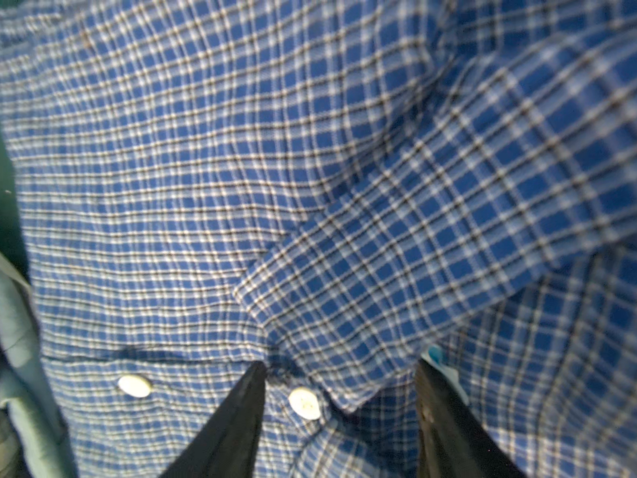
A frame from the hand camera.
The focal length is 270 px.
From the viewpoint of this photo, the surface at (176,296) is twelve centimetres away.
The estimated depth of the surface at (100,73) from the camera is ten centimetres.
The vector from the surface at (318,291) to the surface at (405,184) has a length of five centimetres.
The photo places the surface at (491,121) at a depth of seven centimetres.
The camera's distance to the surface at (318,291) comes out to ten centimetres.
